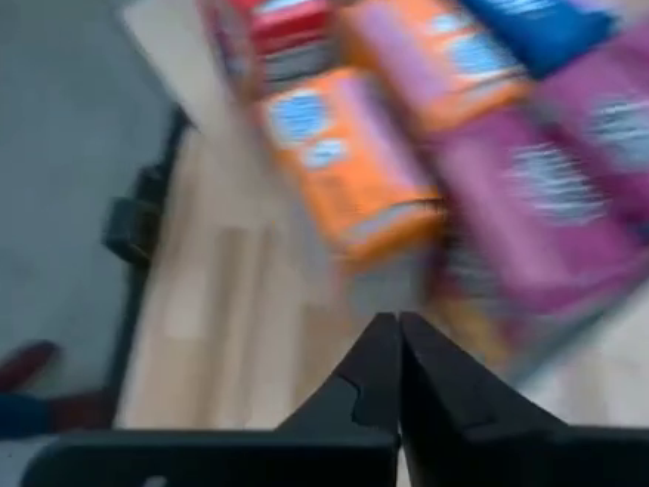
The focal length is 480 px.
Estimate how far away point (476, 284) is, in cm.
18.2
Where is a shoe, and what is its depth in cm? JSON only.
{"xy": [22, 366], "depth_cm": 117.5}
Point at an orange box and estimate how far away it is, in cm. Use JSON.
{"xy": [453, 74], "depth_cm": 17.8}
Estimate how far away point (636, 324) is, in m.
0.41
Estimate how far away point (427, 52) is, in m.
0.18
